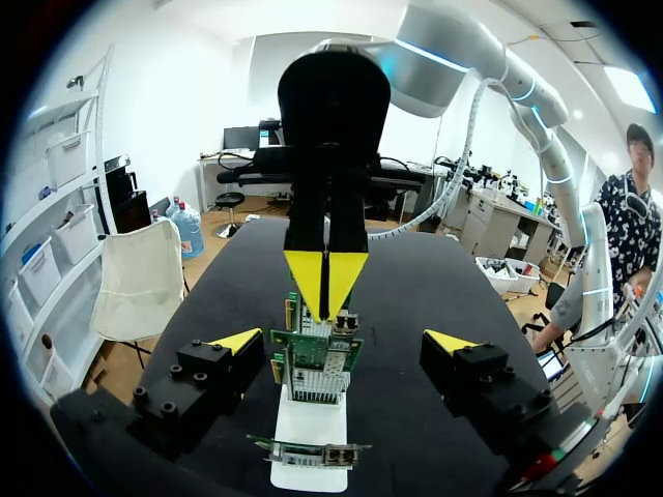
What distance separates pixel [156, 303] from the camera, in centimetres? 77.5
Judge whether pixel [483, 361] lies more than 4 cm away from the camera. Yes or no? Yes.
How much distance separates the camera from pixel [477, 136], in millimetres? 2314
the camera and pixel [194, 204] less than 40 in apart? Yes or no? No.
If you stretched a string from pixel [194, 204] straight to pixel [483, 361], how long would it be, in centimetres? 302.3
